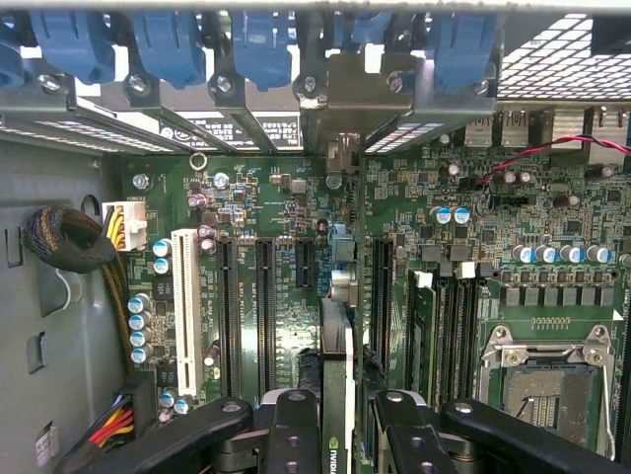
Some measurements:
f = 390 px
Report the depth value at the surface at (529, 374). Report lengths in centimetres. 21.5
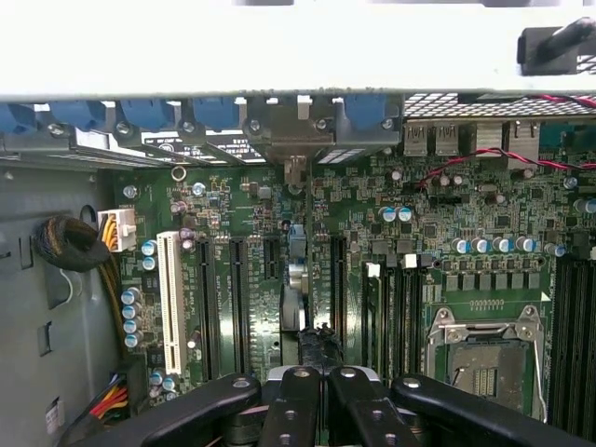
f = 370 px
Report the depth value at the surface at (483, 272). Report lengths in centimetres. 23.0
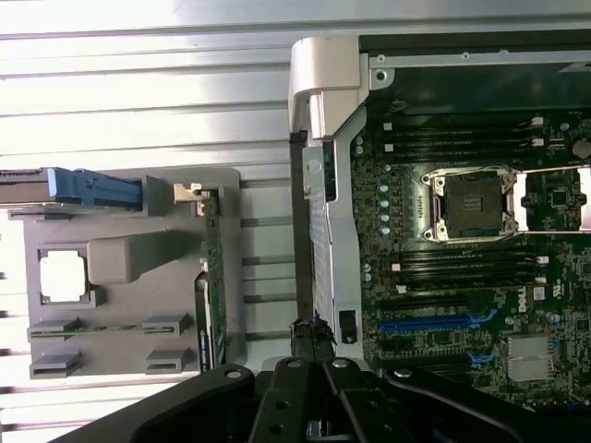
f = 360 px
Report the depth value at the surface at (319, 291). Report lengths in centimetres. 29.8
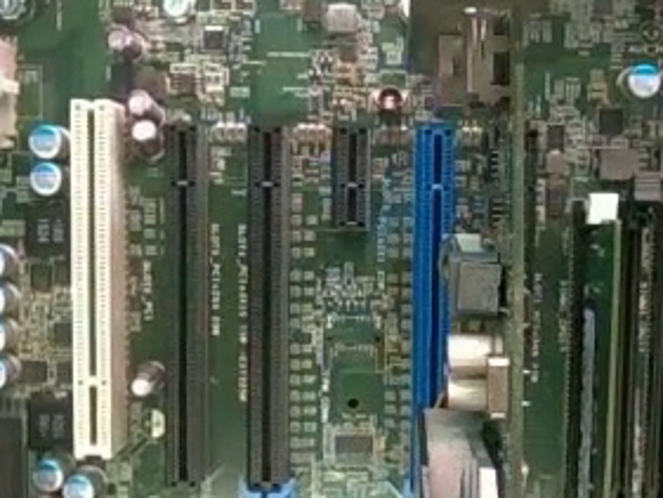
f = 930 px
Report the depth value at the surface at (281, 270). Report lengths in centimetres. 23.4
